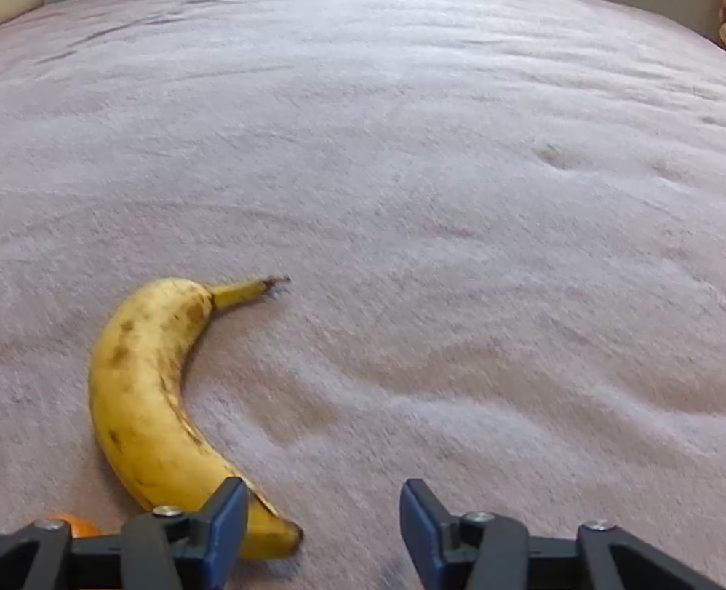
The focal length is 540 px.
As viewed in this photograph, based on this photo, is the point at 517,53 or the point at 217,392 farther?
the point at 517,53

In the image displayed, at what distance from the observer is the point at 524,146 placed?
417 mm

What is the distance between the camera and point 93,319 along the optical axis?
26.6 cm

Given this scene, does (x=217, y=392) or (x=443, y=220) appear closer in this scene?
(x=217, y=392)

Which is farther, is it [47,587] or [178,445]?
[178,445]

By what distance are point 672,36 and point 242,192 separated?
42.54 inches

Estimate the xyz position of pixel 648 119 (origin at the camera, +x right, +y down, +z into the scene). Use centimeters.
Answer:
(30.5, -19.4, 50.7)

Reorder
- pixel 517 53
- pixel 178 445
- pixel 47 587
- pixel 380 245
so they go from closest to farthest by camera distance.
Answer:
pixel 47 587
pixel 178 445
pixel 380 245
pixel 517 53

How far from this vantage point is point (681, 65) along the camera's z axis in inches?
29.00

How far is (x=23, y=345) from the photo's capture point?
0.826 feet

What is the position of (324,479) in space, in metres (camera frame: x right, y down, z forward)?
(-0.014, 0.069, 0.197)

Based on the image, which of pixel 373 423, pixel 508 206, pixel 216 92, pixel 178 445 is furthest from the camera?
pixel 216 92

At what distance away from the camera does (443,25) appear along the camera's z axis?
29.35 inches

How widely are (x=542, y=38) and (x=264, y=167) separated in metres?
0.569

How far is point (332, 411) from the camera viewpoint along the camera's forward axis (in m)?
0.222

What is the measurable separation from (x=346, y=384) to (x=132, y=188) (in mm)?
241

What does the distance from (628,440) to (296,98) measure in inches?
16.49

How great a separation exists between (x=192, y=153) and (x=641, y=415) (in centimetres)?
36.3

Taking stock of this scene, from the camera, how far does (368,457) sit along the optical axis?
204mm

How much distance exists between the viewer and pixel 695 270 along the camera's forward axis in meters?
0.301

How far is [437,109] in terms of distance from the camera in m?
0.474

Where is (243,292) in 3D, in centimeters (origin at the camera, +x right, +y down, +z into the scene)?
(-5.9, -0.2, 26.7)

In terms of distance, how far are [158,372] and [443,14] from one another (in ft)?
2.633
